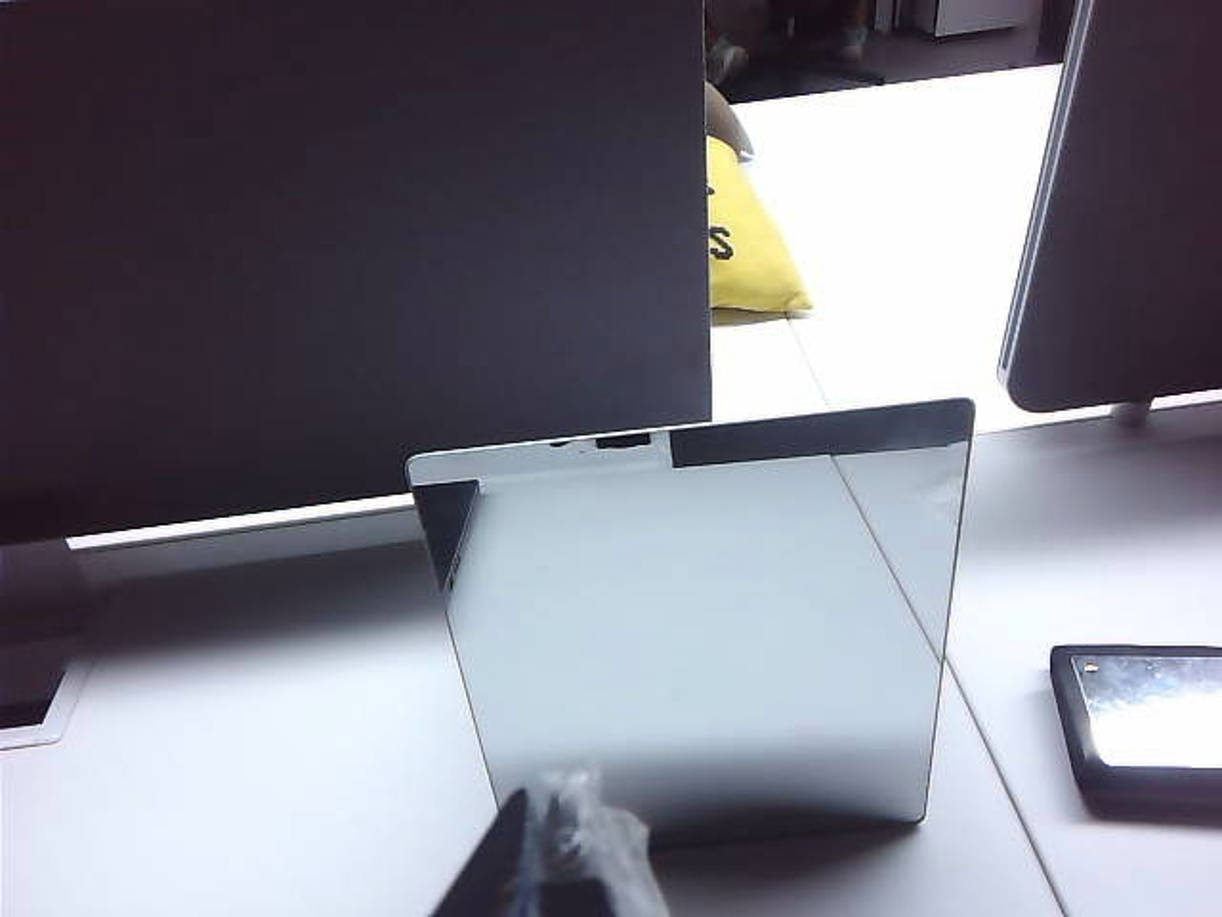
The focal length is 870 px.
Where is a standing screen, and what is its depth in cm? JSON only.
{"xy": [709, 612], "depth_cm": 33.8}
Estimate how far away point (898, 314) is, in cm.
76.5
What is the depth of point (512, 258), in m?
0.491
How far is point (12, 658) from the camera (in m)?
0.554
